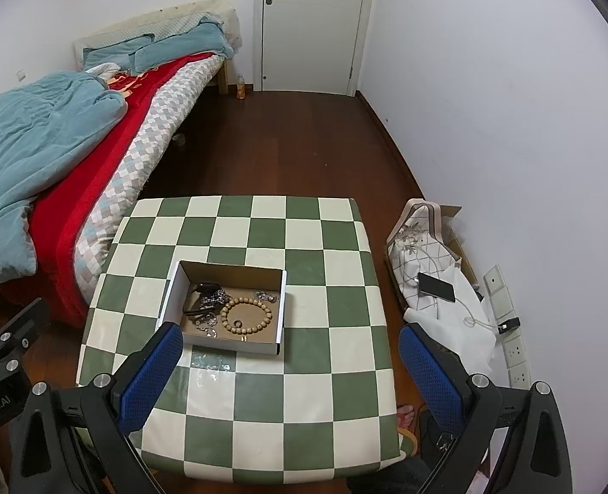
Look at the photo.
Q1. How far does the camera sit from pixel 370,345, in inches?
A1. 16.4 inches.

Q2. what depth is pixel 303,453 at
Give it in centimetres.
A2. 30.1 centimetres.

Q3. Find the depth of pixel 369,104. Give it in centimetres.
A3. 190.6 centimetres.

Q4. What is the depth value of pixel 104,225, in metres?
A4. 0.504 metres.

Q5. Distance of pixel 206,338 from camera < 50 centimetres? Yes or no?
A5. Yes.

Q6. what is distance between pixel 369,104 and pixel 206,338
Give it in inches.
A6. 85.3 inches.

